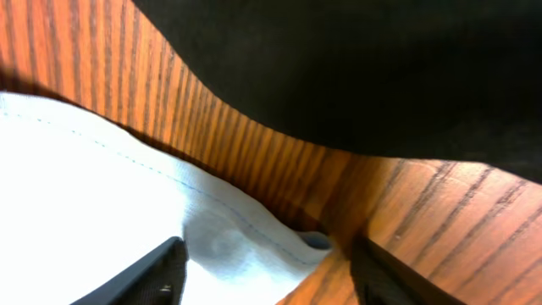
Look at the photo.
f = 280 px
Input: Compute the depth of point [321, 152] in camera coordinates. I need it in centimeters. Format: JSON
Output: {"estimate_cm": 8.1}
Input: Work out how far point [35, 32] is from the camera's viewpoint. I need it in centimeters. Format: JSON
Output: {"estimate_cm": 8.0}
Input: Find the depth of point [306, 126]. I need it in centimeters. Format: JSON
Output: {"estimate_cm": 7.4}
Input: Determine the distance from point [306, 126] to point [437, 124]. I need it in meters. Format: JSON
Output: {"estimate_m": 0.031}
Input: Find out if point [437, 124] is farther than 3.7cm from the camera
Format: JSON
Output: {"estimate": true}
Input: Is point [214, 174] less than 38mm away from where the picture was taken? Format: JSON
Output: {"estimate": false}
